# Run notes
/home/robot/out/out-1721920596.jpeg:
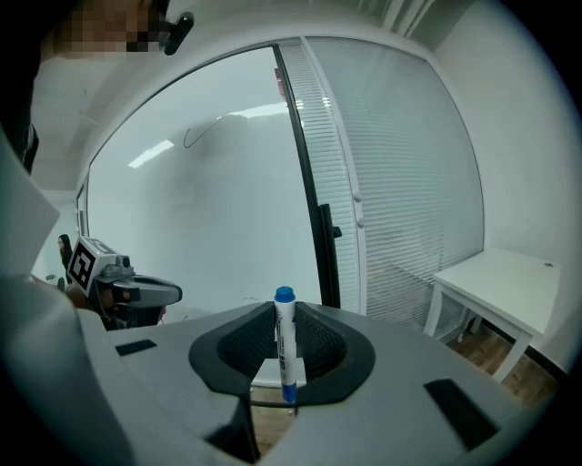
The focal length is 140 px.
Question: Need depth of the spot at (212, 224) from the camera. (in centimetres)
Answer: about 28.4 cm

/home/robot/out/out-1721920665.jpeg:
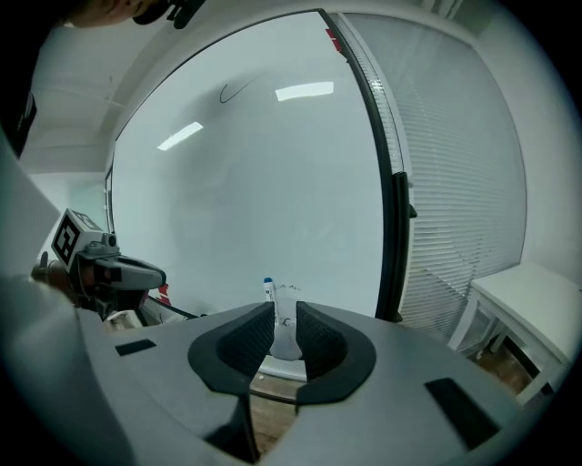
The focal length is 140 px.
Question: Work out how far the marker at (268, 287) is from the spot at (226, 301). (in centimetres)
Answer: about 12.1 cm

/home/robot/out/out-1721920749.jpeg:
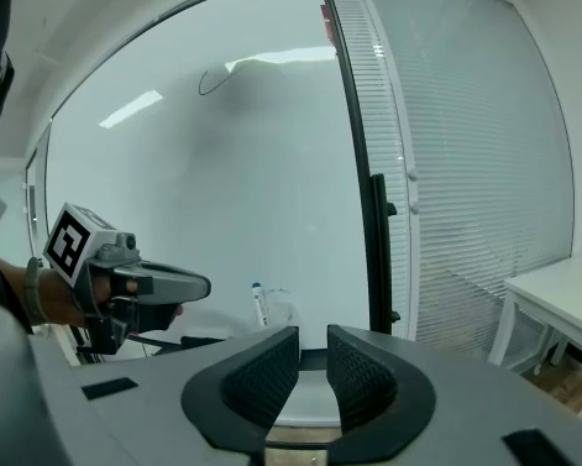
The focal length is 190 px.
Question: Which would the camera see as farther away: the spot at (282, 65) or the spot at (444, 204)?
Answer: the spot at (444, 204)

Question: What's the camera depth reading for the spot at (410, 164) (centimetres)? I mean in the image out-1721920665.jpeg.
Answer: about 16.8 cm

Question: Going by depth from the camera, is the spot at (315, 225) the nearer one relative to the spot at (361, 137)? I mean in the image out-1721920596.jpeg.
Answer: yes

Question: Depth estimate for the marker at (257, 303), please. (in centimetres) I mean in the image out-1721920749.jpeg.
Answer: about 33.2 cm

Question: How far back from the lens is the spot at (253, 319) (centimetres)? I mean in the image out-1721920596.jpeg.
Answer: about 7.6 cm

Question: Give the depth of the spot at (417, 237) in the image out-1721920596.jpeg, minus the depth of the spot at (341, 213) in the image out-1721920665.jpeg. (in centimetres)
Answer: 34.9 cm

